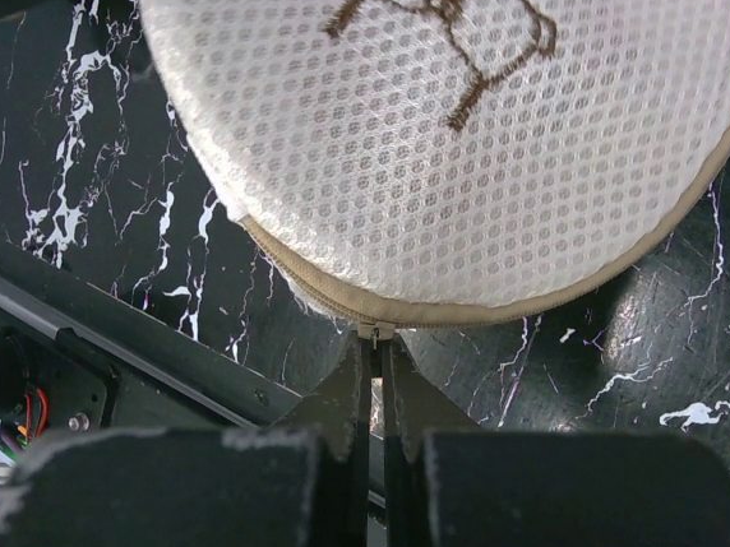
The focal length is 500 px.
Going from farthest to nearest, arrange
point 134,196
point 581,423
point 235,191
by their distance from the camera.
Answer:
1. point 134,196
2. point 581,423
3. point 235,191

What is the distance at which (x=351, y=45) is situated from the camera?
4.84 inches

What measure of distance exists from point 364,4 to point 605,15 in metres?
0.063

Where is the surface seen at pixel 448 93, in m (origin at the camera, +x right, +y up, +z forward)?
(0.021, 0.045, 0.125)

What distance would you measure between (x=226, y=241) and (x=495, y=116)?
0.222 meters

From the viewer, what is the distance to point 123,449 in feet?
0.113

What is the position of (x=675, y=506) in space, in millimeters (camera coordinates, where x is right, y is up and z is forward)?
(19, -15, 30)

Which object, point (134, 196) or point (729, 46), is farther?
point (134, 196)

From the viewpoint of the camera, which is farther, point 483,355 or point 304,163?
point 483,355

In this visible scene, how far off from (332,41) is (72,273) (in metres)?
0.330

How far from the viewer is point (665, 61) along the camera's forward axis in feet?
0.429

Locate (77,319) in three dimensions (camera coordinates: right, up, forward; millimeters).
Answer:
(-213, -34, 375)

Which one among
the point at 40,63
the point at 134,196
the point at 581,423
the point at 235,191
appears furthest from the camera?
the point at 40,63

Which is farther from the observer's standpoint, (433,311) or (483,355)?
(483,355)

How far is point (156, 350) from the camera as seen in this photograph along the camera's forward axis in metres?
0.343

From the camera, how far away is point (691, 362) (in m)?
0.210

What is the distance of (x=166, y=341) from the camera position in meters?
0.338

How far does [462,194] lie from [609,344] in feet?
0.461

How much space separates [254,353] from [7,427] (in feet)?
0.834

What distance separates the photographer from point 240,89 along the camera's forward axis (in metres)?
0.120

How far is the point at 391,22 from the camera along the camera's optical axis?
0.123 meters

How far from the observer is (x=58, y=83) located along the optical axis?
0.375m

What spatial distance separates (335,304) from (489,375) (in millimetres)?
146
